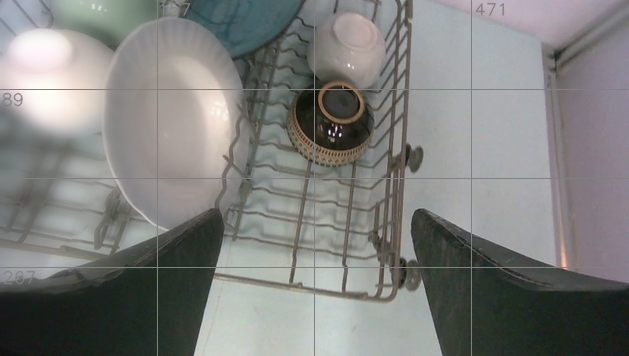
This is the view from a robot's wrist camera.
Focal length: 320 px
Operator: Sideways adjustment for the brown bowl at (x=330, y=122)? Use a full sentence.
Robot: Centering the tool tip on the brown bowl at (x=330, y=122) calls for a sideways translation of 15 mm to the right.
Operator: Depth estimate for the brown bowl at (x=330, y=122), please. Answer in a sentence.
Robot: The camera's distance to the brown bowl at (x=330, y=122) comes out to 354 mm.
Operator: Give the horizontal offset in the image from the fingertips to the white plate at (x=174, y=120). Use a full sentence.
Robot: Taken left-right from the claw, the white plate at (x=174, y=120) is located 132 mm to the left.
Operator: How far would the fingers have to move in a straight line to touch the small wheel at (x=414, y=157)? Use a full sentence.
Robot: The small wheel at (x=414, y=157) lies roughly 218 mm from the fingertips.
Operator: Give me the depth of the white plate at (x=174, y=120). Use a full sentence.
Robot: The distance between the lens and the white plate at (x=174, y=120) is 295 mm.
